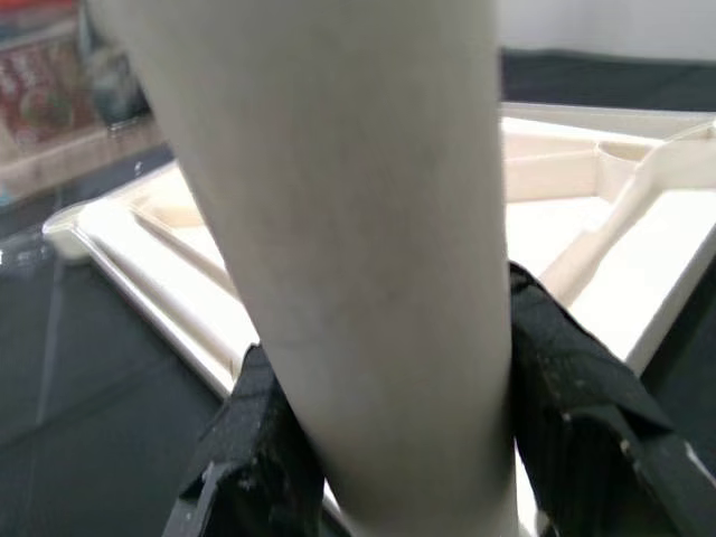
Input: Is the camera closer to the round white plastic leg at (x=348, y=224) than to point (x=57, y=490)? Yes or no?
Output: yes
